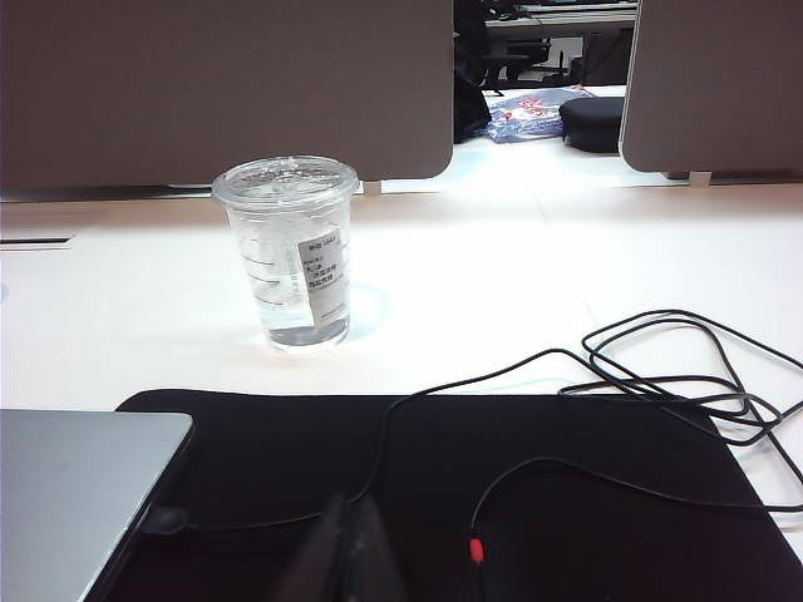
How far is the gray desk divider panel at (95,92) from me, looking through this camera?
about 64.6 cm
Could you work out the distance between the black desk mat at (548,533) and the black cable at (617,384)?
about 13.0 cm
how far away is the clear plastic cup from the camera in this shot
about 35.1 cm
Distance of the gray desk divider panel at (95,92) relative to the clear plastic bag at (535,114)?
about 65.8 cm
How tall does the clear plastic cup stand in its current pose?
about 12.5 cm
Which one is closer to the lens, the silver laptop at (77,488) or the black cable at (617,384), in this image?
the silver laptop
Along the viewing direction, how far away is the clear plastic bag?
about 97.1 cm
